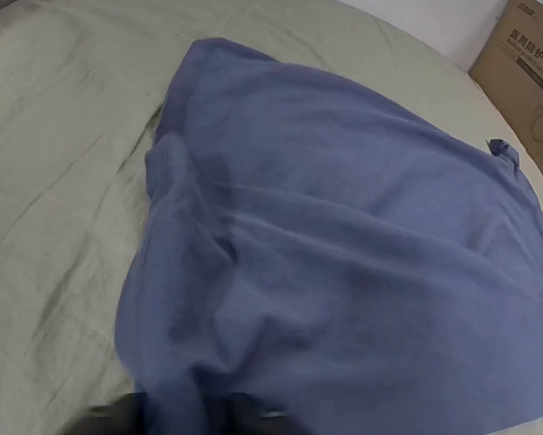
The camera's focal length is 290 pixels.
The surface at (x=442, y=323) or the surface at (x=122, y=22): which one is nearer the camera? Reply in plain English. Closer: the surface at (x=442, y=323)
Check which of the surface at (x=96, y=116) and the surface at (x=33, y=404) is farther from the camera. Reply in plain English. That would be the surface at (x=96, y=116).
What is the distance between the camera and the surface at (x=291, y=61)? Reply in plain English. Close to 0.322 metres.
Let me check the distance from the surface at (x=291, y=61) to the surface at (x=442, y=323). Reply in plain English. Looks like 0.303 metres.
